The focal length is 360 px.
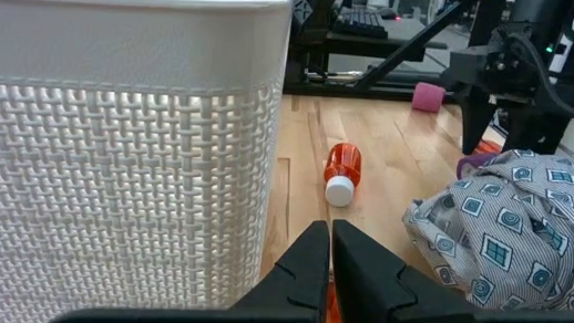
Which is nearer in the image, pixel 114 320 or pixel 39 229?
pixel 114 320

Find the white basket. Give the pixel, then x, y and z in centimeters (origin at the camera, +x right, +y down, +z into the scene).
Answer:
(108,134), at (-5.8, -0.9, 11.8)

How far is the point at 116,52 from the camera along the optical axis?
0.340 ft

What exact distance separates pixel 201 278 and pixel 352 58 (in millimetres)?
1045

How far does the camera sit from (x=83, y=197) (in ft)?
0.43

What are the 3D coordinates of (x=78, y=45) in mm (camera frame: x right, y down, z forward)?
(-58, -32, 102)

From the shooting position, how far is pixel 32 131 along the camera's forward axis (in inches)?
4.59

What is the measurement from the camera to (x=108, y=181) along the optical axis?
128mm

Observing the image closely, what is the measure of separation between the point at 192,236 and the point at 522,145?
1.300 ft

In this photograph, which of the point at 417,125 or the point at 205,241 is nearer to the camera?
the point at 205,241

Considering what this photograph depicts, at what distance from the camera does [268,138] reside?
0.454ft

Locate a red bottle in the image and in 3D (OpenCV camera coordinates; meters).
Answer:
[341, 173], at (0.061, 0.013, 0.398)

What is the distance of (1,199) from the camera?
12.9 cm

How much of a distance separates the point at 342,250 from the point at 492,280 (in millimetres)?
192

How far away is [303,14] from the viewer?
0.64 m

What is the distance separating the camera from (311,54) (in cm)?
77.3

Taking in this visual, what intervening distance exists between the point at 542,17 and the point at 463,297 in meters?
0.29

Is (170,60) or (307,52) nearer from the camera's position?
(170,60)

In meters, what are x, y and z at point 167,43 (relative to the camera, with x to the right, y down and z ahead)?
(-0.033, -0.033, 0.102)
